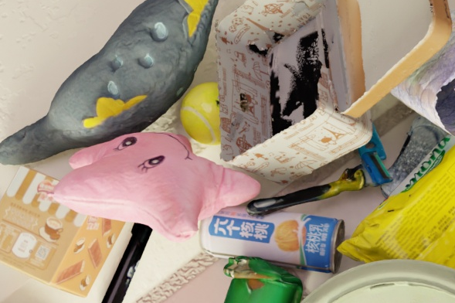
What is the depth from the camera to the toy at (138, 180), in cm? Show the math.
Opposite edges: (41, 189), (260, 185)
Actual size across the view ≈ 20.2 cm
Size in the image = √((260 − 41)² + (189 − 185)²) = 219 px
Focal length ≈ 710 px
Depth = focal length × actual size / size in the image = 710 × 20.2 / 219 = 65.5 cm
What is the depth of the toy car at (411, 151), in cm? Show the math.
Opposite edges: (425, 117), (384, 196)
Actual size across the view ≈ 8.7 cm
Size in the image = √((425 − 384)² + (196 − 117)²) = 89 px
Depth = focal length × actual size / size in the image = 710 × 8.7 / 89 = 69.4 cm
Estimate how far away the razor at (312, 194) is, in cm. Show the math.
Opposite edges: (250, 215), (383, 164)
Actual size across the view ≈ 13.6 cm
Size in the image = √((383 − 250)² + (215 − 164)²) = 142 px
Depth = focal length × actual size / size in the image = 710 × 13.6 / 142 = 68.0 cm
